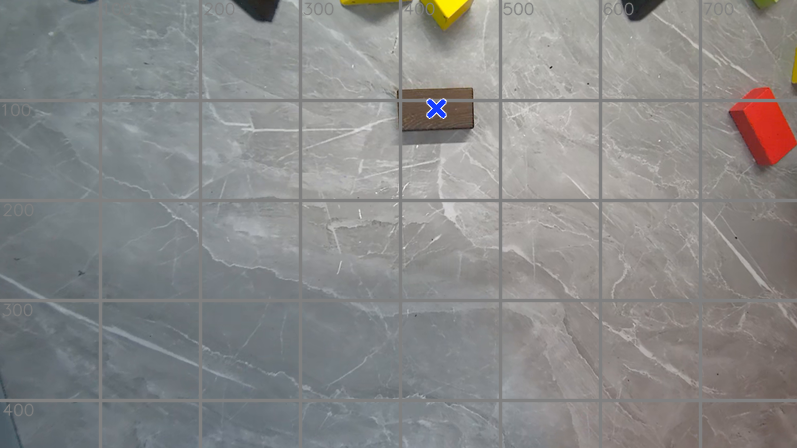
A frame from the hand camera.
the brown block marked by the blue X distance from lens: 27.5 centimetres
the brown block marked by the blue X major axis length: 6.0 centimetres
